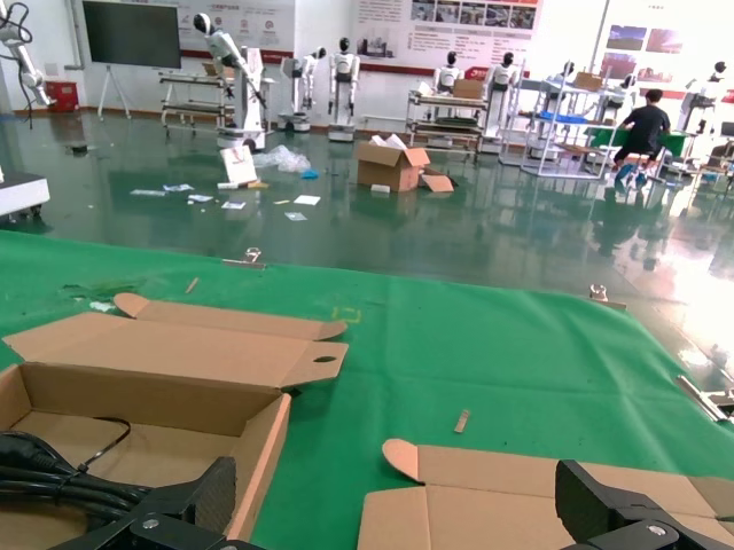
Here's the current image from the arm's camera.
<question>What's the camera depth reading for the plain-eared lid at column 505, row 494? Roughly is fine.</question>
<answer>0.4 meters</answer>
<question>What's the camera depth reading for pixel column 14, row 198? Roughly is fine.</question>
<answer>2.6 meters</answer>
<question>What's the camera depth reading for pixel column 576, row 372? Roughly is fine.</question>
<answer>0.5 meters</answer>
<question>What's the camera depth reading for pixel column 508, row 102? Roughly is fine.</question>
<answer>5.5 meters</answer>
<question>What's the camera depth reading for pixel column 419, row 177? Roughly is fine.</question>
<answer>4.6 meters</answer>
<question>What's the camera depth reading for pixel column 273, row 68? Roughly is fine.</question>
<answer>6.1 meters</answer>
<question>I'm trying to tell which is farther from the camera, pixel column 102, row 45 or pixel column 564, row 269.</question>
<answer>Pixel column 102, row 45</answer>
